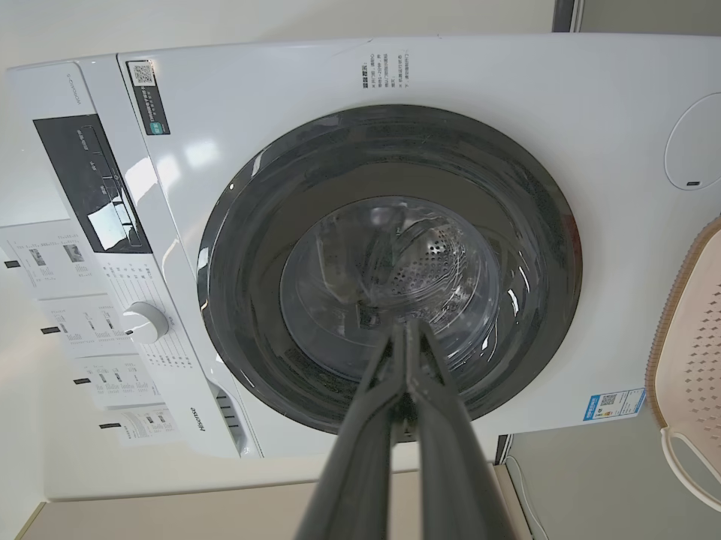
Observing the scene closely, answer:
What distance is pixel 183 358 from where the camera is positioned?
61.7 cm

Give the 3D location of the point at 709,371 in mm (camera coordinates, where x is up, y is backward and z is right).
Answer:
(-135, -433, 467)

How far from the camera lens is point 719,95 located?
410 mm

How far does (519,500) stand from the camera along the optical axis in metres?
1.471

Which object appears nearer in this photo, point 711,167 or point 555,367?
point 711,167

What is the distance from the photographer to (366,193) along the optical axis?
463mm

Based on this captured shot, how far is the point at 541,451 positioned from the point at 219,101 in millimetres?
1442

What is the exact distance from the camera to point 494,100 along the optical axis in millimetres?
419

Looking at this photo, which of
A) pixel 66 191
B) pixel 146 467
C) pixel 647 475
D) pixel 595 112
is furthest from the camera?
pixel 146 467

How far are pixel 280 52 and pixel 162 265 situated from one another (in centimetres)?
31.9

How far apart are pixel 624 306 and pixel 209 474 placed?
1358 millimetres

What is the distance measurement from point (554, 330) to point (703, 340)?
18.5cm

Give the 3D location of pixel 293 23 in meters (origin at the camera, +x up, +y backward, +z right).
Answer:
(0.482, -0.779, -0.128)

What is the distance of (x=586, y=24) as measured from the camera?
80.4 centimetres

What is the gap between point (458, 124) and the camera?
41.6 cm

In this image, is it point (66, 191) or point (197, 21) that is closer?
point (66, 191)

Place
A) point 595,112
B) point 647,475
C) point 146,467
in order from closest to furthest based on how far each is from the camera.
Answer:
point 595,112 → point 647,475 → point 146,467

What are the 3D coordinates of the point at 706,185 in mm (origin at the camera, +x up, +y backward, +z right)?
(118, -458, 470)

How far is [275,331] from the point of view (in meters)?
0.556

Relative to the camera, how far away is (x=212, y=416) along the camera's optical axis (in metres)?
0.674

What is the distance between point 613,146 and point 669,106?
3.01 inches

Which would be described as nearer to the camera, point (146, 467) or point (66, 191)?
point (66, 191)

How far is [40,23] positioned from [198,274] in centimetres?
66.1
